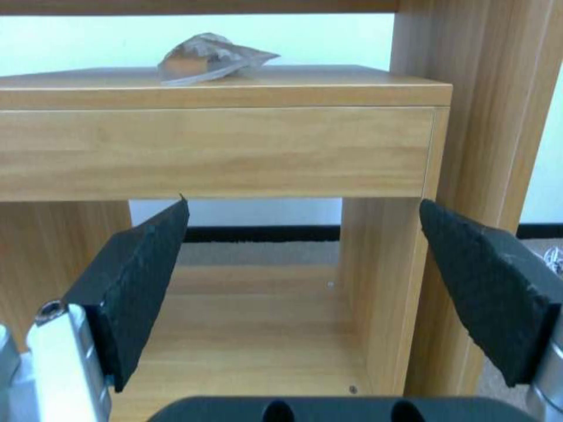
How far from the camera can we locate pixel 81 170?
281mm

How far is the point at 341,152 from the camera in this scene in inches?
10.90

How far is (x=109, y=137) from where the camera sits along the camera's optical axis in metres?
0.268

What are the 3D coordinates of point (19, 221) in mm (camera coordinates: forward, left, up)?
(442, 412, -12)

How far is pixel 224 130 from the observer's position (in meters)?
0.264

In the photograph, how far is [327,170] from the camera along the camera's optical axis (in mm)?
283

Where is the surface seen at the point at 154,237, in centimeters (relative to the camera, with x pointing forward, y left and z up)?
(9.7, 4.4, -0.7)

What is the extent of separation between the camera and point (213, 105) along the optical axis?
256 mm

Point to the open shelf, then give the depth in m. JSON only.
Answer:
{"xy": [257, 316], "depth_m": 0.654}

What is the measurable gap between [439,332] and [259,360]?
32.4 cm

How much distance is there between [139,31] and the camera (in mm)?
834

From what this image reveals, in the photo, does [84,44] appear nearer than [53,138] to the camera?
No

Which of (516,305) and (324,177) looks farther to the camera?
(324,177)

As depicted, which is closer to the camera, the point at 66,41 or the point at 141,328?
the point at 141,328

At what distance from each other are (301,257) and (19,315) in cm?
76.2

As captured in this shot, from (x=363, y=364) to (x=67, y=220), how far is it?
0.605 m

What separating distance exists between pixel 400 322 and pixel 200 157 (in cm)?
30.2

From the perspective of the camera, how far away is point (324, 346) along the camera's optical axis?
23.37 inches
